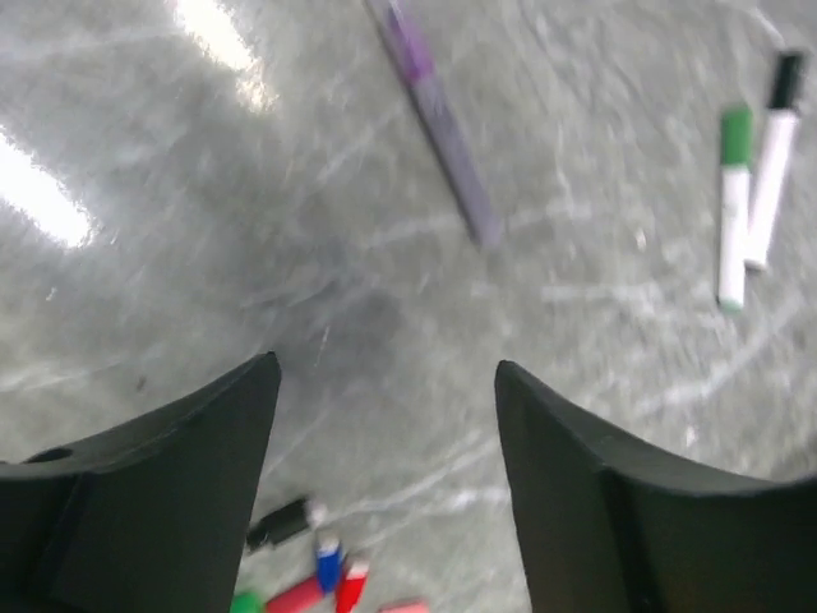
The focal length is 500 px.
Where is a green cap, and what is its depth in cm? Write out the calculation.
Position in the image: (735, 137)
Edges: (737, 106), (737, 165)
Size in pixels = 165 - 106 = 59 px
Real size ≈ 3.0 cm
Depth = focal length · real size / size in pixels = 500 · 3.0 / 59 = 25.4 cm
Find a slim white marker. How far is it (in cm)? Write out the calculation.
Position in the image: (784, 118)
Edges: (757, 269), (793, 52)
Size in pixels = √((793 - 757)² + (269 - 52)²) = 220 px
Real size ≈ 11.8 cm
Depth = focal length · real size / size in pixels = 500 · 11.8 / 220 = 26.8 cm
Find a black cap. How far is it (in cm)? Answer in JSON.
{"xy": [793, 60], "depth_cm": 25.8}
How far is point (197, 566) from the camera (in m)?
0.093
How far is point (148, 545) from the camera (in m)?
0.075
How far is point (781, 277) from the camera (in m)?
0.333
